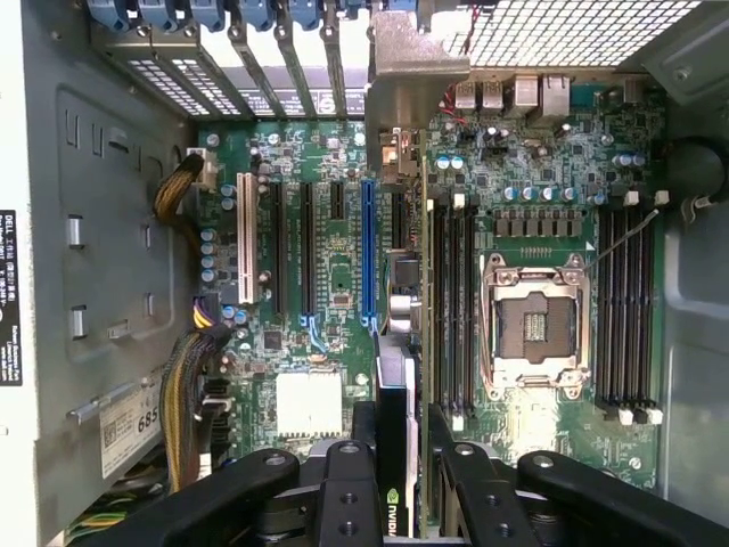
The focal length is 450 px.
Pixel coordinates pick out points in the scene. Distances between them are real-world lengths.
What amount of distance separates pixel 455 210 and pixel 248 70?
0.503 ft

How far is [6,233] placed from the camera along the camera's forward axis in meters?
0.161

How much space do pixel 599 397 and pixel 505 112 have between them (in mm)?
205

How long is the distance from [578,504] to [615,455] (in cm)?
27.1

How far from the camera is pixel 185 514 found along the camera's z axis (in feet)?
0.280

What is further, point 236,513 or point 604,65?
point 604,65

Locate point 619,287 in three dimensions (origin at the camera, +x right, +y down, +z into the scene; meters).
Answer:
(0.175, 0.006, 0.308)

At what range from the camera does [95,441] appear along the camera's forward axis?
0.203 m

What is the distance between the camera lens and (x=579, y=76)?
10.97 inches

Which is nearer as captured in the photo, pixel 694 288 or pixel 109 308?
pixel 109 308

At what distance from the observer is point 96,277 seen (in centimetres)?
20.2

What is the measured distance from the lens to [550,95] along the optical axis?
0.275m

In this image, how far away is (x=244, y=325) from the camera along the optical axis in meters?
0.310

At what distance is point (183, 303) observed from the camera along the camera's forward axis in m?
0.293

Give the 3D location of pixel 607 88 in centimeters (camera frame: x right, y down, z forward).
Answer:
(16.2, -12.7, 29.7)

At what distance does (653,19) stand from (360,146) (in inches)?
6.74

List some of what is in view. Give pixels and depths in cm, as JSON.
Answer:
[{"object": "gpu", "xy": [396, 457], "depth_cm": 13.1}, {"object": "motherboard", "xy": [329, 252], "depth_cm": 30.7}]

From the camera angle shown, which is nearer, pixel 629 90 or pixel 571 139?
pixel 629 90
